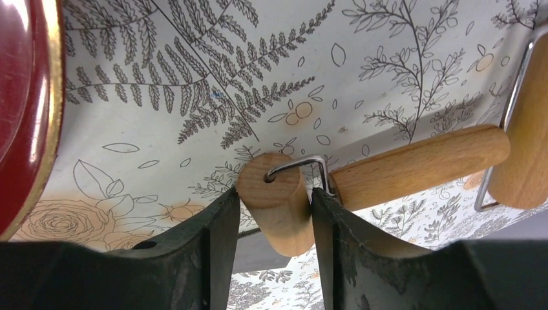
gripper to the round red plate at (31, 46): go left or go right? left
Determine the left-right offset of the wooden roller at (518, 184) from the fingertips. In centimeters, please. 13.5 right
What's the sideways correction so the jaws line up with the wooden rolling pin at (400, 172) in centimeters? 6.4 right
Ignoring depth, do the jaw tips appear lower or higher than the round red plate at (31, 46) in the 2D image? lower
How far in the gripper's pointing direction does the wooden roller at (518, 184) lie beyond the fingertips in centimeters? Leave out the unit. 0.5
